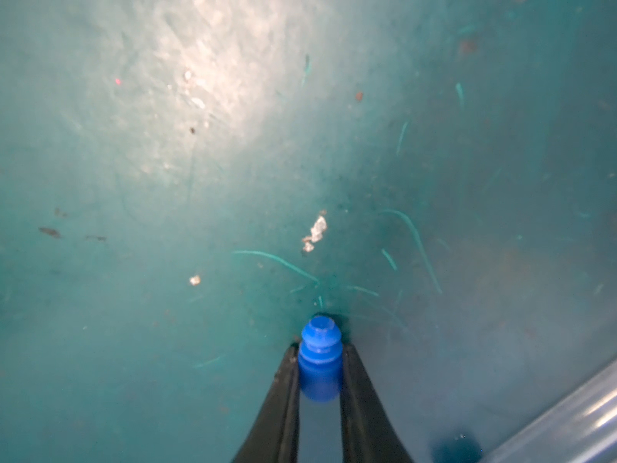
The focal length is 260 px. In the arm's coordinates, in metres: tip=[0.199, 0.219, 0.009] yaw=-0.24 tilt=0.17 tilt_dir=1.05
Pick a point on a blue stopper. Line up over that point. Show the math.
Blue stopper: pixel (320, 349)
Going straight down, the gripper lands at: (315, 364)
Error right in the image ≈ 0.002 m
Error up in the image ≈ 0.014 m
Image right, in the arm's axes = (cos(yaw), sin(yaw)) = (cos(-0.24), sin(-0.24)) = (0.971, -0.238)
Image up, in the arm's axes = (-sin(yaw), cos(yaw)) = (0.238, 0.971)
Move = error right × image right + error up × image up = 0.002 × (0.971, -0.238) + 0.014 × (0.238, 0.971) = (0.005, 0.013) m
New position = tip + move = (0.199, 0.219) + (0.005, 0.013) = (0.204, 0.232) m
Length of the move = √(0.005² + 0.013²) = 0.014 m
Lined up before the move (within 0.02 m)? 0.014 < 0.02, so yes
